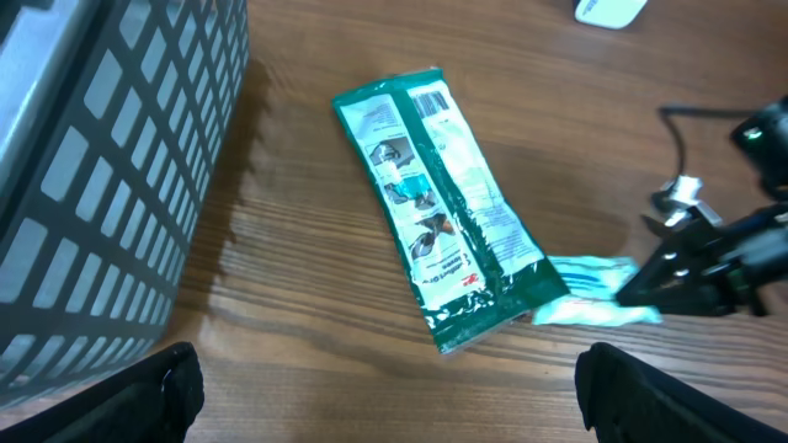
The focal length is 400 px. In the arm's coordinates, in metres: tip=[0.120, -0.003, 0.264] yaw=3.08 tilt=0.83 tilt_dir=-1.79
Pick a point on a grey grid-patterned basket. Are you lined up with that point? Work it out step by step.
Grey grid-patterned basket: at (102, 209)
Spot straight below the gripper: (339, 369)
Error right in the image ≈ -0.126 m
Error up in the image ≈ 0.070 m
Image right, in the arm's axes = (cos(yaw), sin(yaw)) = (cos(3.08), sin(3.08)) = (-0.998, 0.062)
Image up, in the arm's axes = (-sin(yaw), cos(yaw)) = (-0.062, -0.998)
Move = error right × image right + error up × image up = -0.126 × (-0.998, 0.062) + 0.070 × (-0.062, -0.998) = (0.121, -0.078) m
Goal = tip + move = (0.120, -0.003) + (0.121, -0.078) = (0.241, -0.081) m
Length of the move = √(0.121² + (-0.078)²) = 0.144 m
Lined up (within 0.02 m)? 0.144 ≥ 0.02, so no
